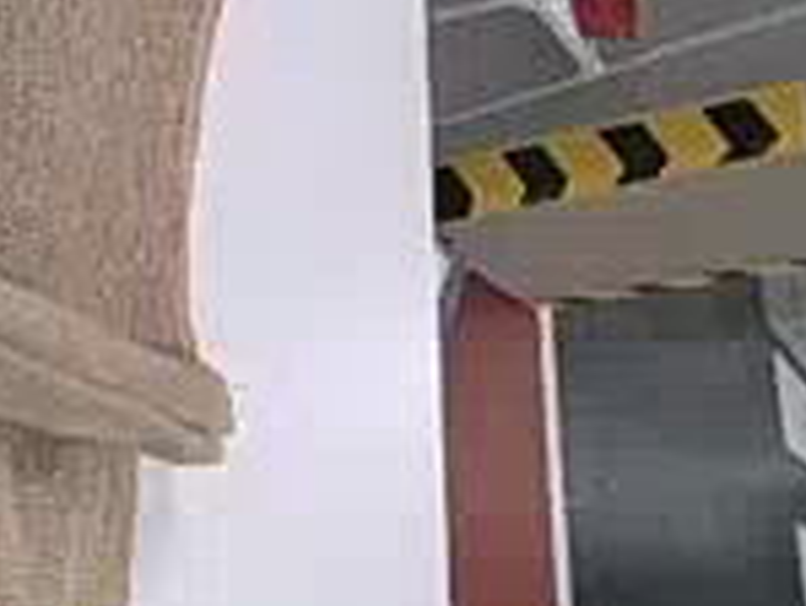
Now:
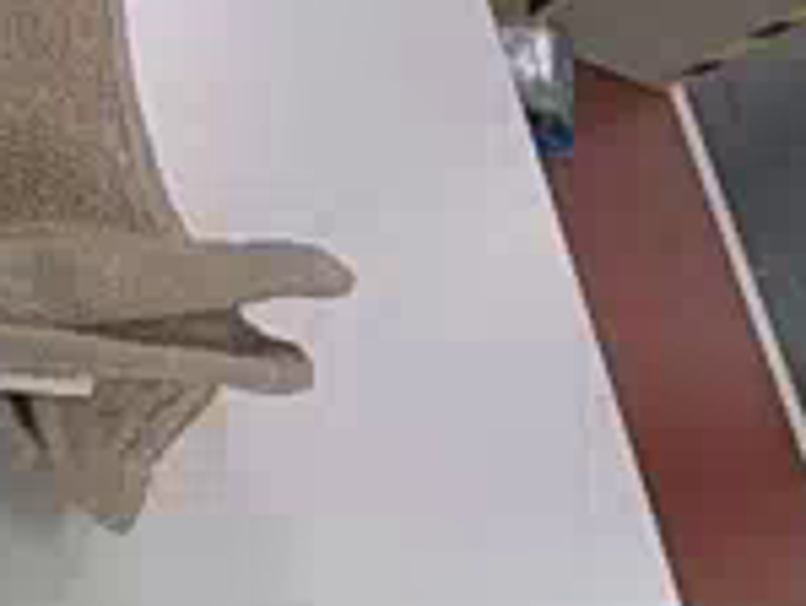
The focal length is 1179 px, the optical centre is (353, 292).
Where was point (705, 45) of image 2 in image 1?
[586, 287]
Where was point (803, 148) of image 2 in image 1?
[640, 374]
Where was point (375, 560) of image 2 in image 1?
out of view
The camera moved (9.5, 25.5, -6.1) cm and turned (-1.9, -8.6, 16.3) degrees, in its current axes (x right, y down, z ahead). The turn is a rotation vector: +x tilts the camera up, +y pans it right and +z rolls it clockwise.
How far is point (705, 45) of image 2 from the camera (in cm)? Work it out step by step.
Match in image 1: (586, 287)
Lens distortion: small
With the camera's turn undone = (586, 287) rotated by (1.9, 8.6, -16.3) degrees = (758, 153)
Shift in y = 153 − 45 = 108 px
Pixels from centre = 153 − 292 = -139 px
Depth = (focal length × move down − pixels from centre × move ahead) / shift = (1179 × 25.5 − (-139) × (-6.1)) / 108 = (30064.5 − 847.9) / 108 = 29216.6 / 108 = 270.5 cm
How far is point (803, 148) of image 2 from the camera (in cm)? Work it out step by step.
Match in image 1: (640, 374)
Lens distortion: small
With the camera's turn undone = (640, 374) rotated by (1.9, 8.6, -16.3) degrees = (840, 225)
Shift in y = 225 − 148 = 77 px
Pixels from centre = 225 − 292 = -67 px
Depth = (focal length × move down − pixels from centre × move ahead) / shift = (1179 × 25.5 − (-67) × (-6.1)) / 77 = (30064.5 − 408.7) / 77 = 29655.8 / 77 = 385.1 cm
